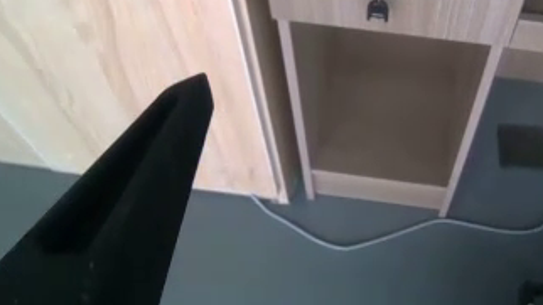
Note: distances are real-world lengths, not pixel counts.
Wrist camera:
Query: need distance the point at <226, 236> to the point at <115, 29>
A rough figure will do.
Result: roughly 0.54 m
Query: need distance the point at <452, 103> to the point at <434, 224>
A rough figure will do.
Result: roughly 0.25 m
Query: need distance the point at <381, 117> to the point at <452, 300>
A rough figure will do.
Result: roughly 0.38 m
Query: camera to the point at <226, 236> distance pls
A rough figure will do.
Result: Somewhere near 1.17 m.
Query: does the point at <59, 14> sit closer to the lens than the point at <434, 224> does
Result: yes
